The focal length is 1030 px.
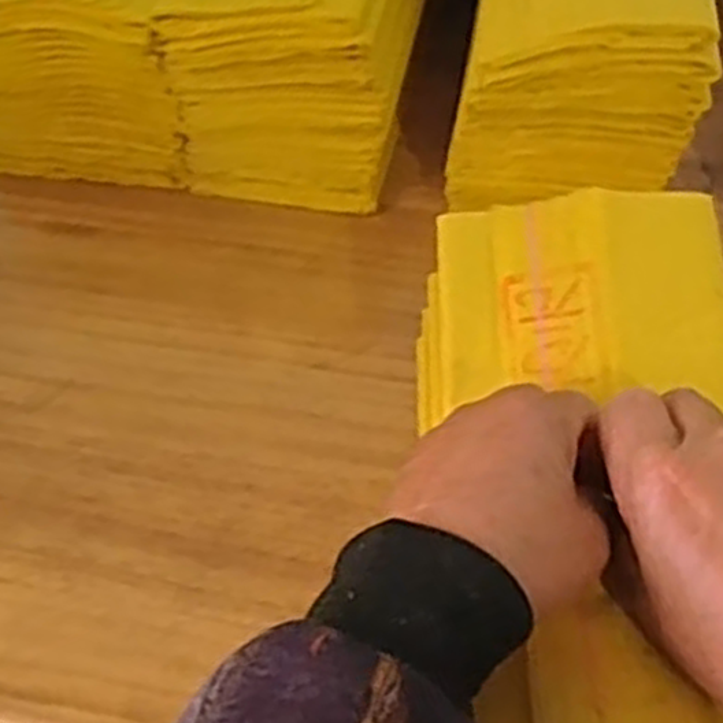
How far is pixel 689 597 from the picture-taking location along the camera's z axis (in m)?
0.306

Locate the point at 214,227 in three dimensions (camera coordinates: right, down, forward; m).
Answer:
(-0.091, -0.082, 0.637)

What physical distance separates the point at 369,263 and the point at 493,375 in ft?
0.679

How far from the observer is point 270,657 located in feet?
0.867

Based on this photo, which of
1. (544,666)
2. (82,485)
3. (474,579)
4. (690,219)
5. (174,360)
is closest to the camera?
(474,579)

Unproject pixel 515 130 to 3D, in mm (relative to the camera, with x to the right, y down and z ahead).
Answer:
(84, -126, 564)

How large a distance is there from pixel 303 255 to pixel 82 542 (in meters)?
0.221

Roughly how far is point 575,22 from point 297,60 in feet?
0.497

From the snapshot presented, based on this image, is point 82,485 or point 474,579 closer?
point 474,579

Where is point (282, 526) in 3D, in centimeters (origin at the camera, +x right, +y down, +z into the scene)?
(-3.8, 7.9, 49.1)

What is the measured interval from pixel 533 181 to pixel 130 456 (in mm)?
276

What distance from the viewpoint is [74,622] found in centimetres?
46.1

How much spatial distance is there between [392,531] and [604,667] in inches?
3.55

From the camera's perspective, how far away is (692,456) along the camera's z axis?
12.35 inches

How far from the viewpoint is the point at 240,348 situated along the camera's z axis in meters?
0.570

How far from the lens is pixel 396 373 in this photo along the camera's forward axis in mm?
553

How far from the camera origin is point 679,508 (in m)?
0.309

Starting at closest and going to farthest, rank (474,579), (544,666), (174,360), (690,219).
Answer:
1. (474,579)
2. (544,666)
3. (690,219)
4. (174,360)

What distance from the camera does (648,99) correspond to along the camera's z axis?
0.539 m

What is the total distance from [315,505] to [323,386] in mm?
76

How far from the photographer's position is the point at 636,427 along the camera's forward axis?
335 millimetres

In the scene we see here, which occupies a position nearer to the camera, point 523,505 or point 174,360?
point 523,505
